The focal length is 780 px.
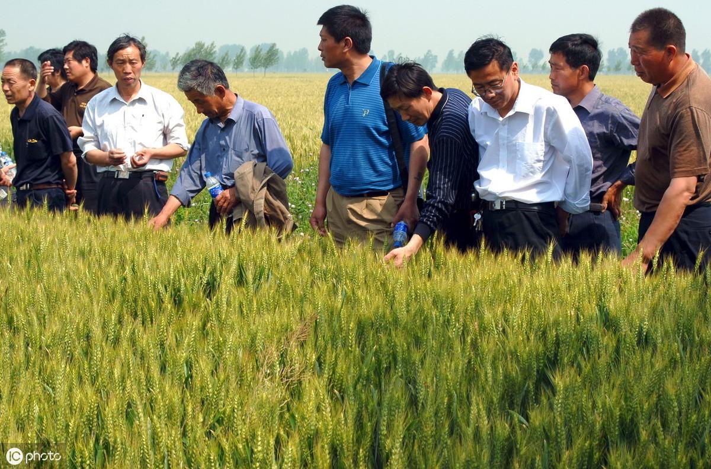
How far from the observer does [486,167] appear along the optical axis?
3717 millimetres

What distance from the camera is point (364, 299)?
2.93 m

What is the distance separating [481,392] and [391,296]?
903 mm

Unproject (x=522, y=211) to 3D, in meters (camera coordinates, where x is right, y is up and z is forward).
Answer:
(0.77, 0.11, 3.62)

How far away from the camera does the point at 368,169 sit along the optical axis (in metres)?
4.39

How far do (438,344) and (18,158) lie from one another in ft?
14.5

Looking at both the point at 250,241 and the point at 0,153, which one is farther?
the point at 0,153

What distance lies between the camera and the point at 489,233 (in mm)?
3781

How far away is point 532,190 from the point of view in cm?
362

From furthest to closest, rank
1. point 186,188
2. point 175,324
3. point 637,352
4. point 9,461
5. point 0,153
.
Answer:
point 0,153 > point 186,188 > point 175,324 > point 637,352 > point 9,461

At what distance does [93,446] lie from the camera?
1.99 m

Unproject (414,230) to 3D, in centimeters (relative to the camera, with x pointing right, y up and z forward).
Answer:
(30, 2, 395)

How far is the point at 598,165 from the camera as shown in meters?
4.18

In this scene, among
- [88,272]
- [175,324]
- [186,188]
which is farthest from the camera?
[186,188]

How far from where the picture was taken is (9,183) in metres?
6.16

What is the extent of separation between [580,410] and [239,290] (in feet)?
5.30

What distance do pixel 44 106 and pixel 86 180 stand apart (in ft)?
2.75

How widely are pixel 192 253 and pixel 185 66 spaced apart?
129cm

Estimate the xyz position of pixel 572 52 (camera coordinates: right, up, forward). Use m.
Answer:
(1.18, 0.99, 4.25)

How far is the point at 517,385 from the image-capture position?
7.38 feet

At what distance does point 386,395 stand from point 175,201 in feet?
9.91

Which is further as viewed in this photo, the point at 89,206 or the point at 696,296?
the point at 89,206
